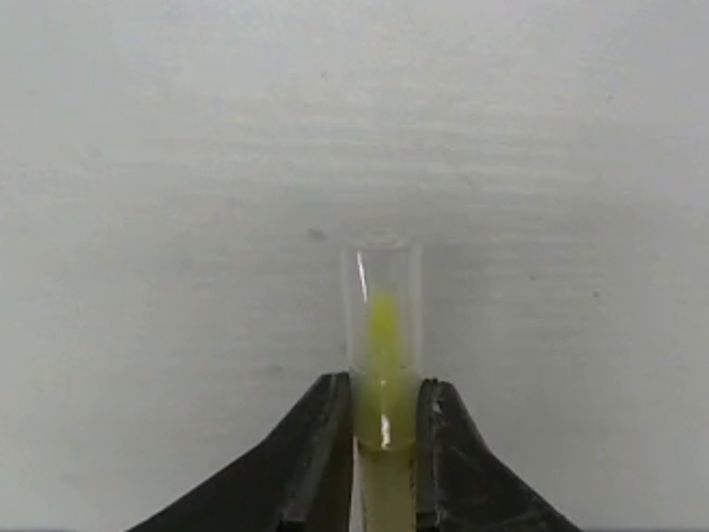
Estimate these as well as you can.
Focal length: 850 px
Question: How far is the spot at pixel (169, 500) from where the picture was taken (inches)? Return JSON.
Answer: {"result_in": 8.5}

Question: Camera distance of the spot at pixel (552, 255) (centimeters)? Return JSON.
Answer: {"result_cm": 19.4}

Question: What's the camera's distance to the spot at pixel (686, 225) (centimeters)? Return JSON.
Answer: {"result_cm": 19.1}

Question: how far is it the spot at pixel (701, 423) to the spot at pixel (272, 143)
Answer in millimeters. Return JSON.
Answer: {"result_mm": 124}

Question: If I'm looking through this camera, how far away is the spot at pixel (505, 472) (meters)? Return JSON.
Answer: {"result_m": 0.097}

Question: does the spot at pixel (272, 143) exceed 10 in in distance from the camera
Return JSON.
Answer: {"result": false}

